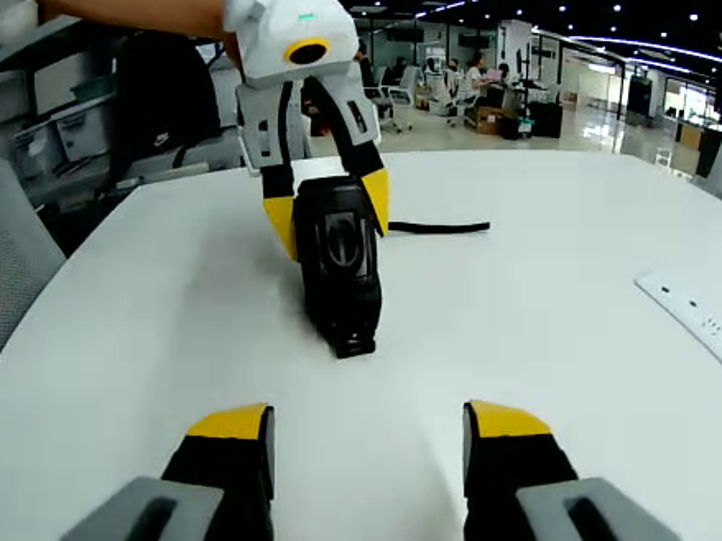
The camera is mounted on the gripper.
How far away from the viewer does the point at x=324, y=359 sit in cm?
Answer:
Approximately 20.2 centimetres.
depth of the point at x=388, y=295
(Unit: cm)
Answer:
Approximately 25.2 centimetres.
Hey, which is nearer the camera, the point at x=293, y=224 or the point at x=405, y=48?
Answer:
The point at x=293, y=224.
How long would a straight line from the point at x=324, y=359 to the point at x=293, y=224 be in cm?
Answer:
Approximately 9.2 centimetres.
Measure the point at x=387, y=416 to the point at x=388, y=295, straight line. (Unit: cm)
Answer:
Approximately 10.3 centimetres.
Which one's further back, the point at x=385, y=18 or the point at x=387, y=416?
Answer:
The point at x=385, y=18.
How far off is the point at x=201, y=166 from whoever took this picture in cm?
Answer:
Approximately 91.1 centimetres.
